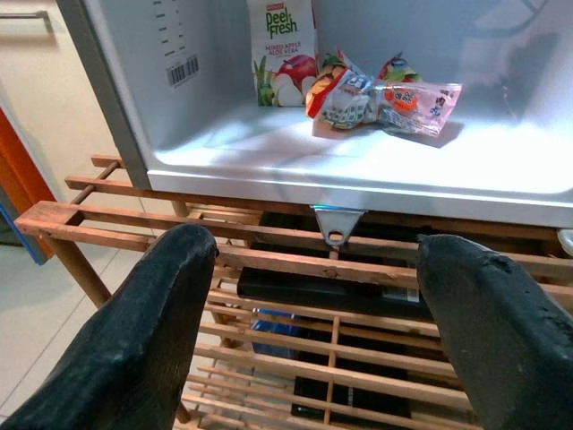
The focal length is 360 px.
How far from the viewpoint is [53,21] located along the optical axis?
758 mm

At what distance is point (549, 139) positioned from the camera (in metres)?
0.311

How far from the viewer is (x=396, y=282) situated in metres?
0.277

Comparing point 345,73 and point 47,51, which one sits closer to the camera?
point 345,73

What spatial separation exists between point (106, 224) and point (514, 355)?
364mm

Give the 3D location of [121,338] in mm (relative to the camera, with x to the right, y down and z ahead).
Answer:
(-26, 21, 57)

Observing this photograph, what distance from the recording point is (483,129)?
0.350 m

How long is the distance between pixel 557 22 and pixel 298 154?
0.845 feet

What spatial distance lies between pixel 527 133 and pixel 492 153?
4.8cm

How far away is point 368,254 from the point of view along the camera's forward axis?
0.991ft

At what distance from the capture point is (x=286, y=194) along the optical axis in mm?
332

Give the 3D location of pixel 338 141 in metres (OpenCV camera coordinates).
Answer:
(0.053, -0.066, 0.354)

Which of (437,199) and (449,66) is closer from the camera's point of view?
(437,199)

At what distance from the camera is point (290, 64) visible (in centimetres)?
39.1

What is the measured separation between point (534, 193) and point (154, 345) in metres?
0.309

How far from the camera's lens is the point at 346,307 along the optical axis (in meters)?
0.446

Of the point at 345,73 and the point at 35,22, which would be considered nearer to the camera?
the point at 345,73

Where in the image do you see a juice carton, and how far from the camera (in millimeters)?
(282, 49), 389 millimeters
